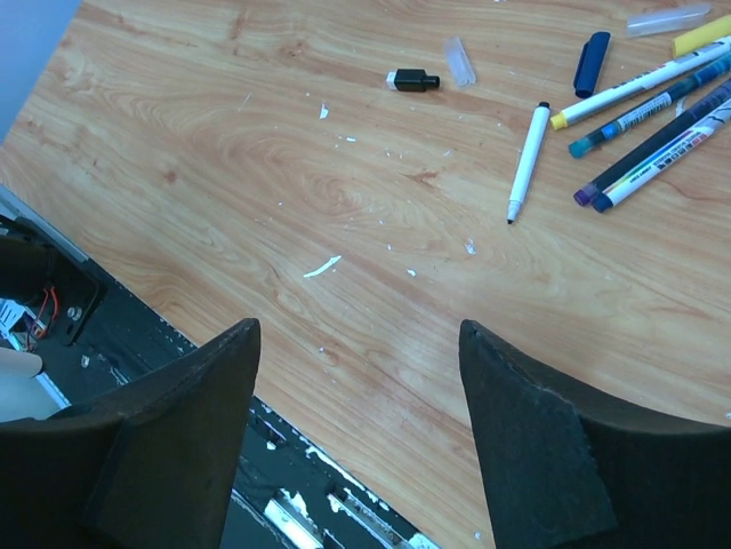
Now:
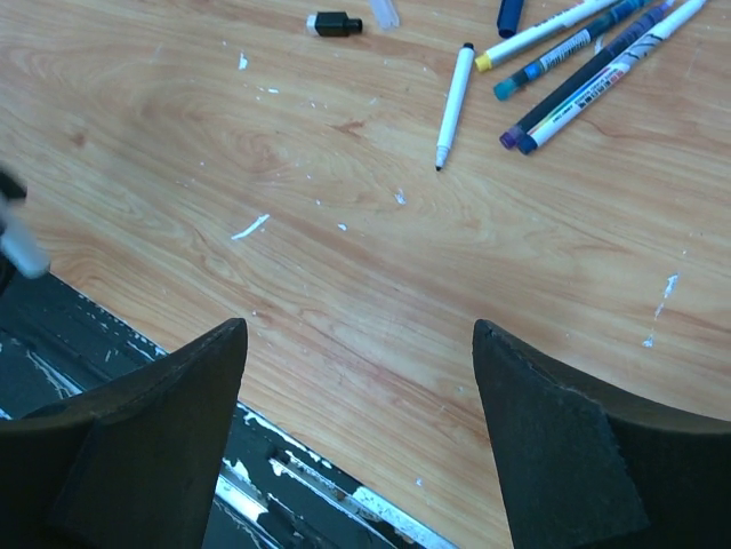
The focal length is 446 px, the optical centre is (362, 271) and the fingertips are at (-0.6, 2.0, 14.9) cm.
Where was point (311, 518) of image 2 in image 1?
out of view
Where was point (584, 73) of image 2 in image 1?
[664, 135]
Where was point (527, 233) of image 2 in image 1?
[599, 291]
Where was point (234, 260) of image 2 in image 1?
[305, 297]
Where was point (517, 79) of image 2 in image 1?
[593, 138]
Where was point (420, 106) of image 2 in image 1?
[494, 160]
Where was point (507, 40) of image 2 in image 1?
[584, 100]
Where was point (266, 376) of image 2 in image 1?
[330, 413]
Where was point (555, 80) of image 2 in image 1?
[633, 140]
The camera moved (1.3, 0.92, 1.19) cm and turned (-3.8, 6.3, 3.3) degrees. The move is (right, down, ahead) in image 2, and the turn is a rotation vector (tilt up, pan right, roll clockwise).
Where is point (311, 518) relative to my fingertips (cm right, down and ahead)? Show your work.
Same point in image 1: out of view, so can't triangulate
Depth ≈ 27.4 cm
Right of the camera = (x - centre x) × depth / focal length = (311 - 362) × 27.4 / 446 = -3.1 cm
Down from the camera = (y - centre y) × depth / focal length = (518 - 271) × 27.4 / 446 = 15.2 cm
From the fingertips = (right, down, depth) - fingertips = (-3.1, 15.2, 27.4) - (-0.6, 2.0, 14.9) = (-2.5, 13.2, 12.5) cm
Between the fingers? no
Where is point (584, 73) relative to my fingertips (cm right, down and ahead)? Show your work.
Same point in image 1: (664, 135)
Lens distortion: small
Corrected for the turn = (664, 135) rotated by (3.8, -6.3, -3.3) degrees = (595, 97)
Disparity in y = 97 - 73 = 24 px
Pixels from centre = 97 - 271 = -174 px
Depth = (focal length × move down - pixels from centre × move ahead) / disparity = (446 × 0.92 - (-174) × 1.19) / 24 = (410.32 - (-207.06)) / 24 = 617.38 / 24 = 25.7 cm
Right of the camera ≈ 13.0 cm
Down from the camera ≈ -11.5 cm
From the fingertips = (right, down, depth) - fingertips = (13.0, -11.5, 25.7) - (-0.6, 2.0, 14.9) = (13.6, -13.5, 10.8) cm
Between the fingers? no
